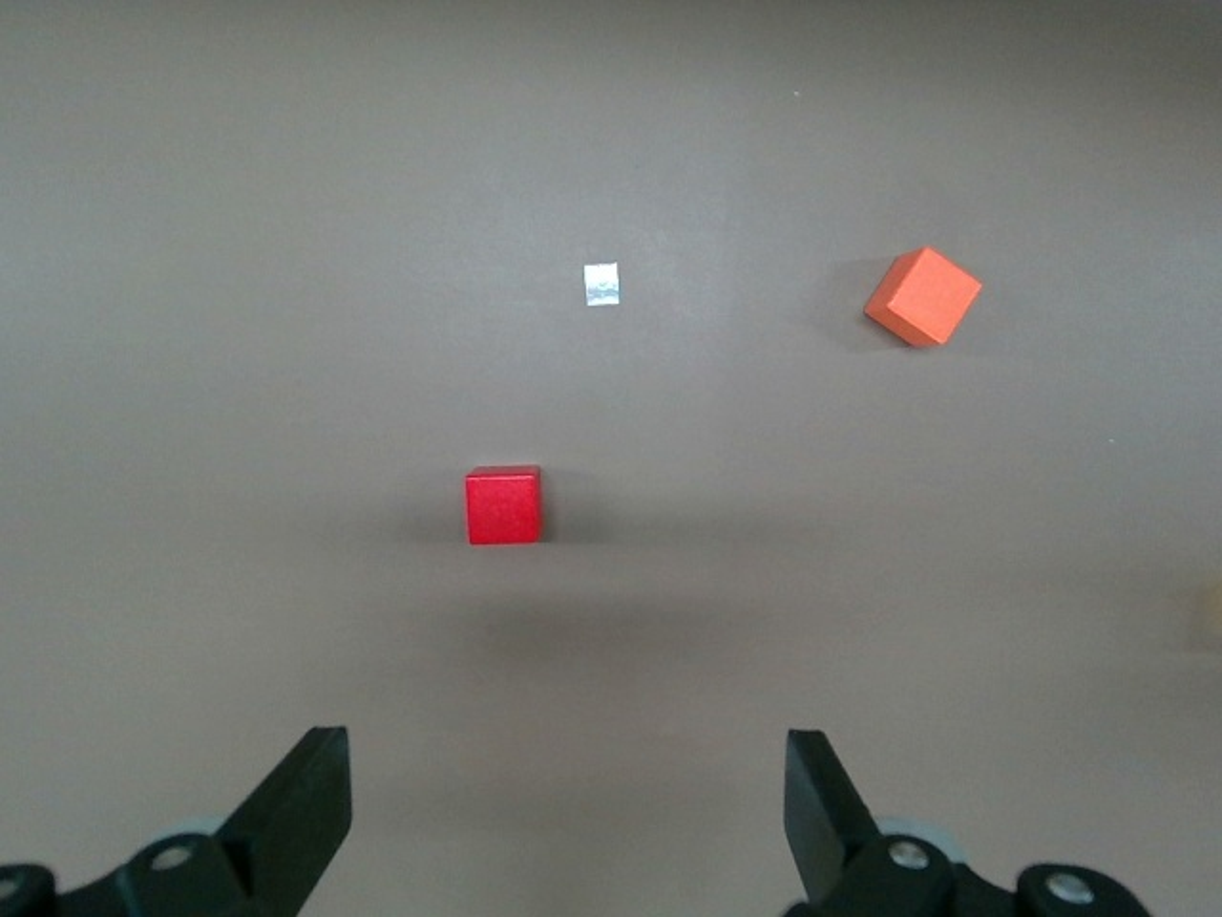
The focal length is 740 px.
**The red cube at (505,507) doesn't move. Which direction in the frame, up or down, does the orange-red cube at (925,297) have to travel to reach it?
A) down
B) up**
A)

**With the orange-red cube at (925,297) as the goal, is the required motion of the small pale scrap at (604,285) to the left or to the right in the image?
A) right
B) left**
A)

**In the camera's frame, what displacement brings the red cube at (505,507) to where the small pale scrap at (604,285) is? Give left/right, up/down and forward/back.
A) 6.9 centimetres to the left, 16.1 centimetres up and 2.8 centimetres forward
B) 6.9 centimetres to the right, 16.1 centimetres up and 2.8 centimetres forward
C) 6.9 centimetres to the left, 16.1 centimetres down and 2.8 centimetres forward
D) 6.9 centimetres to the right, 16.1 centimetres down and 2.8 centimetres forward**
B)

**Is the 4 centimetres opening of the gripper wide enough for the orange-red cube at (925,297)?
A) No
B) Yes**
A)

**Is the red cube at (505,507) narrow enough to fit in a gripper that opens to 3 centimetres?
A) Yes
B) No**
B)

